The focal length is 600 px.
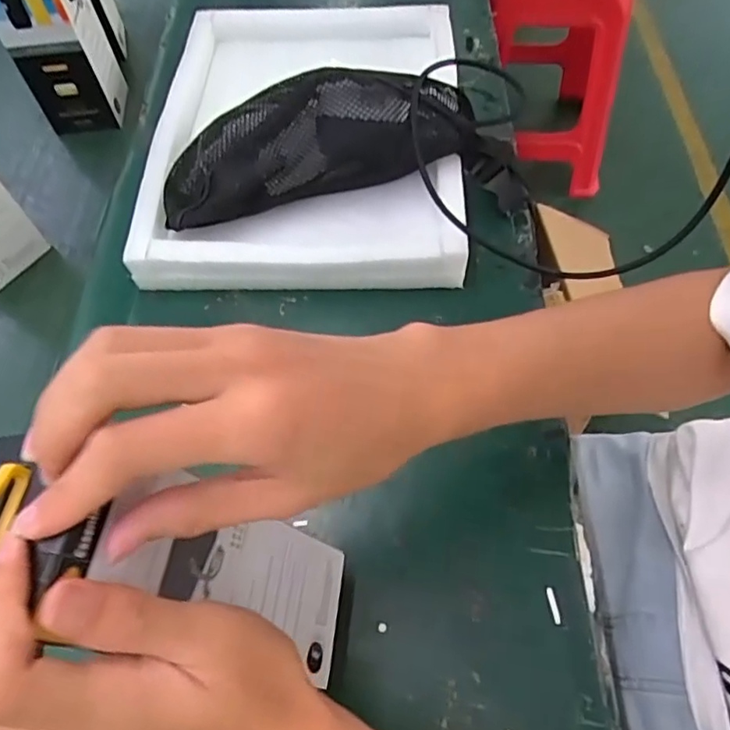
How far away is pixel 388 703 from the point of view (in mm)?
374

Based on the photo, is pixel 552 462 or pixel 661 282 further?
pixel 552 462

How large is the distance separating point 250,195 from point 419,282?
16.8cm

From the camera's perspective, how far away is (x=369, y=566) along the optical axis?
1.335 feet

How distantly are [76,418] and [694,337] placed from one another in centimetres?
33.8

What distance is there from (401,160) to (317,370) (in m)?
0.348

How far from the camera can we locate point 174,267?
50.5 centimetres

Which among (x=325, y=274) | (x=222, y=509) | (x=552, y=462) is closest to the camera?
(x=222, y=509)

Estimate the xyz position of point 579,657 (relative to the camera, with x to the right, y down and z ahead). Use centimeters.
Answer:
(13.0, 17.6, 37.8)

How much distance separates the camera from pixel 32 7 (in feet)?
1.822

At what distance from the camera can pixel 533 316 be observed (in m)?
0.337

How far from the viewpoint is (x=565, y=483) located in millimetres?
428

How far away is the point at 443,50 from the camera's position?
2.219 ft

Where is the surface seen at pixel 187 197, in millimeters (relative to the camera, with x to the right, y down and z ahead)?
(-157, -148, 524)

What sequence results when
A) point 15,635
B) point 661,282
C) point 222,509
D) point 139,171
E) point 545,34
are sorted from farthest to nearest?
point 545,34, point 139,171, point 661,282, point 222,509, point 15,635

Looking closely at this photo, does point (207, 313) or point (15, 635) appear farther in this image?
point (207, 313)

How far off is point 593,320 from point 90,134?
595mm

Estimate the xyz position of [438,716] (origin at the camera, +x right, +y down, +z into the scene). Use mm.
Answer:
(43, 206, 370)

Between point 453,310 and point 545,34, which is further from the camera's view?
point 545,34

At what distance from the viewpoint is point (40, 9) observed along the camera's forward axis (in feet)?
1.826

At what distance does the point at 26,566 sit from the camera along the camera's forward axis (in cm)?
21.1

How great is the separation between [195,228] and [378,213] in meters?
0.160

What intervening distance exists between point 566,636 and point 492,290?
10.33 inches
